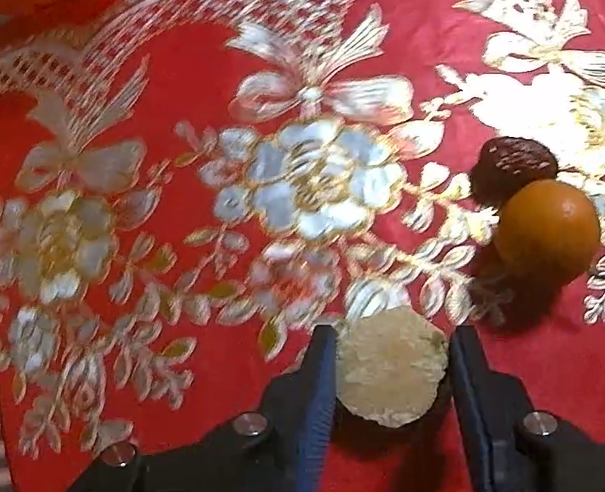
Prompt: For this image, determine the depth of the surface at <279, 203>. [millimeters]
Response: That's 153 millimeters.

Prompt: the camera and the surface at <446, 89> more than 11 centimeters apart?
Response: yes

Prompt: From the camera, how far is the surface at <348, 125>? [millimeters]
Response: The depth is 160 millimeters.

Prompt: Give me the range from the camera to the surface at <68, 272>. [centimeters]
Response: Its depth is about 15.5 centimeters.

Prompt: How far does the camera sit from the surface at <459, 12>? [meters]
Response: It's about 0.174 meters away.

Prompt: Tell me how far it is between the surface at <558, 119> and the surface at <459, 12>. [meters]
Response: Around 0.069 meters.

